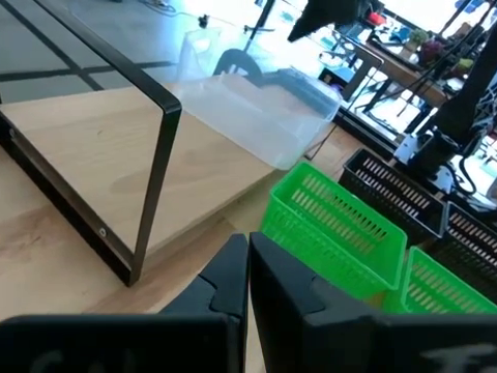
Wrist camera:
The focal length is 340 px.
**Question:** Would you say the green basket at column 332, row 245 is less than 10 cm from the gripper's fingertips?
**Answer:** no

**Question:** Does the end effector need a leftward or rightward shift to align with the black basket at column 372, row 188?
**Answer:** right

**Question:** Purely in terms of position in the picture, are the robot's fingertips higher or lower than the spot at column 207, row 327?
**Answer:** higher

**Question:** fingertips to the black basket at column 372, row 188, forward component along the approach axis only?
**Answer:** 33.9 cm

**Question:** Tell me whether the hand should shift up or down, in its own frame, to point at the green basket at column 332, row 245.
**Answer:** down

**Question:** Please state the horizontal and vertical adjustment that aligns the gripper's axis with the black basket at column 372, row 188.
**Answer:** 20.5 cm to the right, 10.0 cm down

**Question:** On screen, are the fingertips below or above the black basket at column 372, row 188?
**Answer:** below

